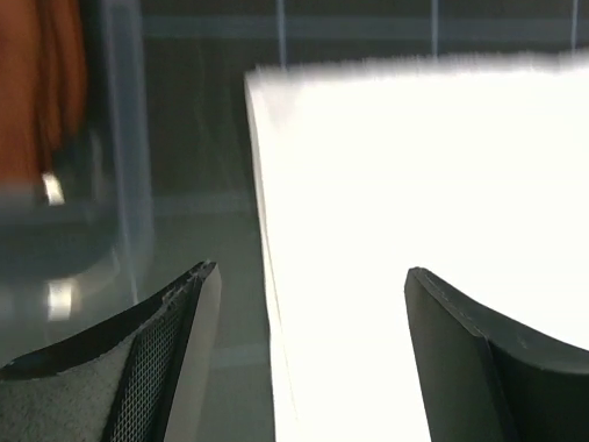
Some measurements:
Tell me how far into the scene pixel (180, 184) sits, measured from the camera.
297 millimeters.
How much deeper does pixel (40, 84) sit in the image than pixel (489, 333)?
173 millimeters.
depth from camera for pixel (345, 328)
329 millimeters.
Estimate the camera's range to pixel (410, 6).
298 millimeters.
